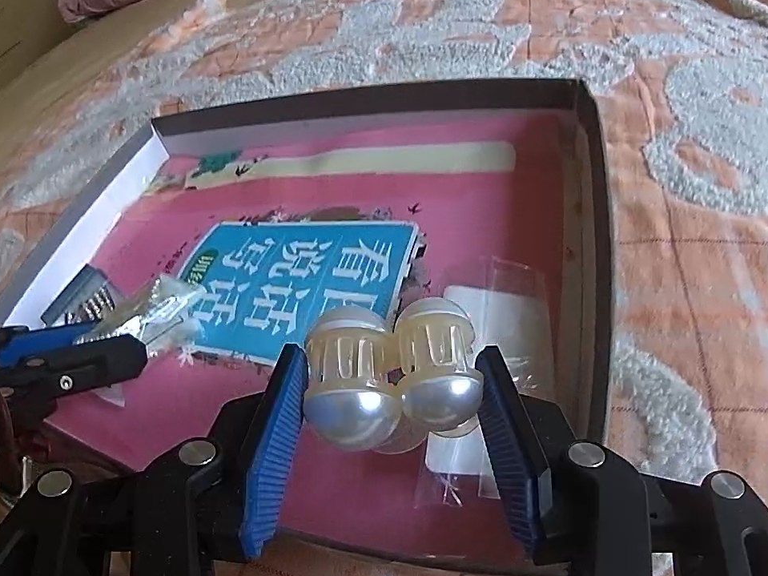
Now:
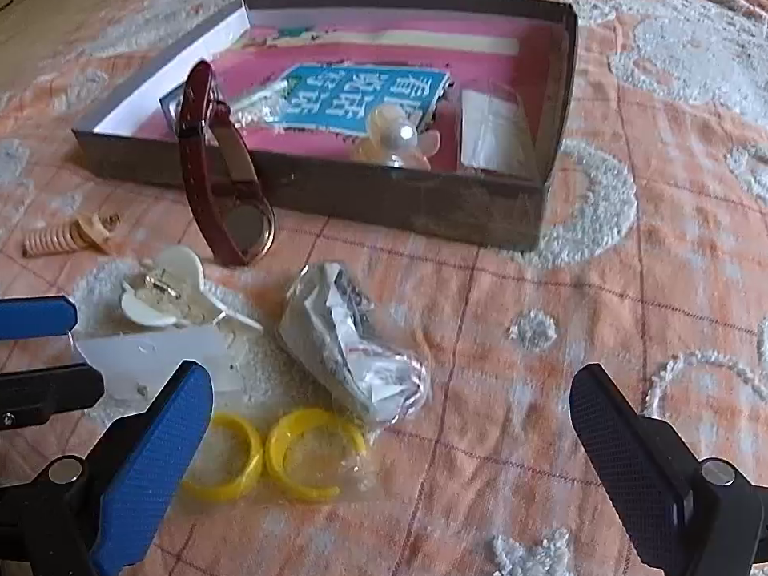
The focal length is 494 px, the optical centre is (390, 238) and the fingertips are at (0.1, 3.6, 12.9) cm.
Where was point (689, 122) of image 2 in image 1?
out of view
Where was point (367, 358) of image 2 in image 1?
out of view
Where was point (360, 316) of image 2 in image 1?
out of view
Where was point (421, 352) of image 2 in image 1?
out of view
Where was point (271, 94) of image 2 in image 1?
[178, 288]
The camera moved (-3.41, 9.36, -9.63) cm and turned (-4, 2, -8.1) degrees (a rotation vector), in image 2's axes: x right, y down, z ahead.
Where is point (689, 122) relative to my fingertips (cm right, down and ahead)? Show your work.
Same point in image 1: out of view, so can't triangulate
Depth by eye ≈ 26.7 cm
Right of the camera ≈ 19.1 cm
Down from the camera ≈ -7.4 cm
From the fingertips = (right, down, depth) - fingertips = (19.1, -7.4, 26.7) - (0.1, 3.6, 12.9) = (19.0, -11.0, 13.8) cm
Would closing now pinch that exact spot? no
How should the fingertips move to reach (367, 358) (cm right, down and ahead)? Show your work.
Same point in image 1: out of view, so can't triangulate
Depth by eye ≈ 17.2 cm
Right of the camera = (x - centre x) * depth / focal length = (367 - 390) * 17.2 / 494 = -0.8 cm
Down from the camera = (y - centre y) * depth / focal length = (358 - 238) * 17.2 / 494 = 4.2 cm
From the fingertips = (right, down, depth) - fingertips = (-0.8, 4.2, 17.2) - (0.1, 3.6, 12.9) = (-0.9, 0.6, 4.3) cm
Would closing now pinch that exact spot? no
